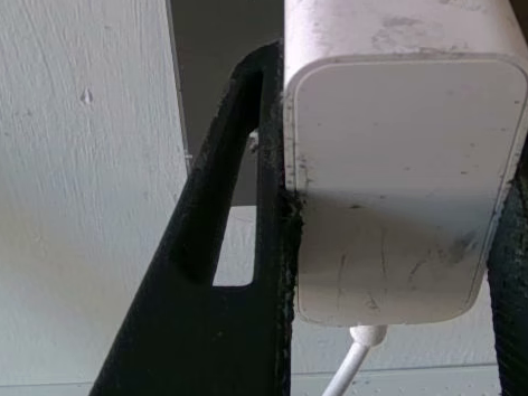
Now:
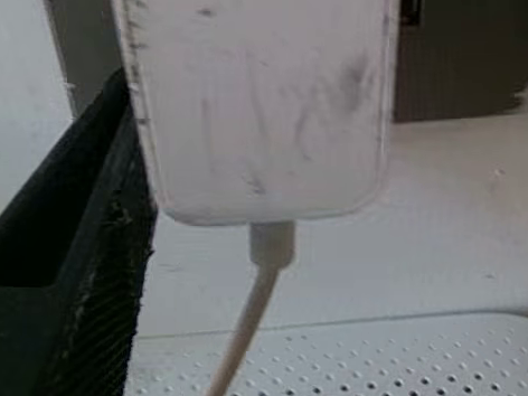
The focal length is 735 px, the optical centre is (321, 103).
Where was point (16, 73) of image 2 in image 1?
[139, 141]
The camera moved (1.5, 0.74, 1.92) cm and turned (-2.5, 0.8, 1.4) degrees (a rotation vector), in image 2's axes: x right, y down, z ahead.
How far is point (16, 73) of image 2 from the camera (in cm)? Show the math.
Same point in image 1: (139, 141)
Lens distortion: small
Corrected for the turn = (139, 141) rotated by (2.5, -0.8, -1.4) degrees = (129, 114)
Shift in x = 129 − 16 = 113 px
Pixels from centre = 129 − 321 = -192 px
Depth = (focal length × move right − pixels from centre × move ahead) ÷ shift = (735 × 1.5 − (-192) × 1.92) ÷ 113 = (1102.5 − (-368.64)) ÷ 113 = 1471.14 ÷ 113 = 13.0 cm
